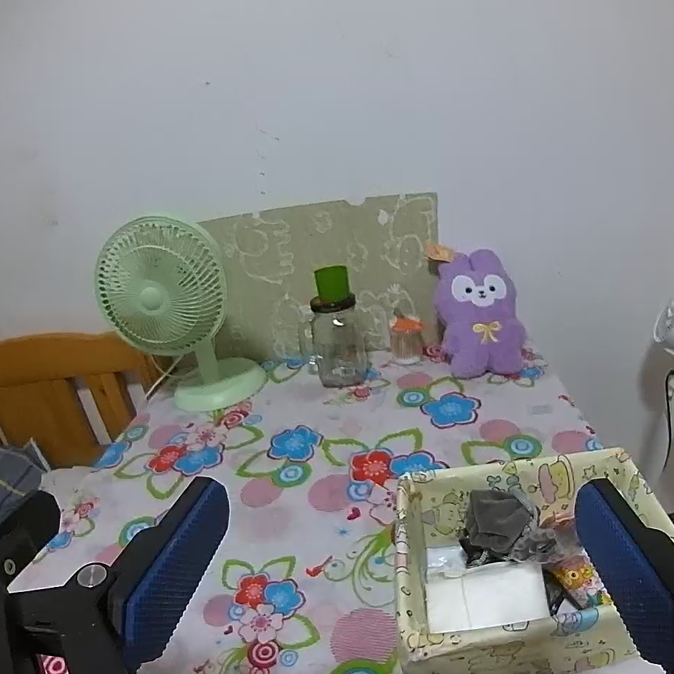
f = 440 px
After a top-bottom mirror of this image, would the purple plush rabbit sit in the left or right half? Right
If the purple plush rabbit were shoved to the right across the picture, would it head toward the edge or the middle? The edge
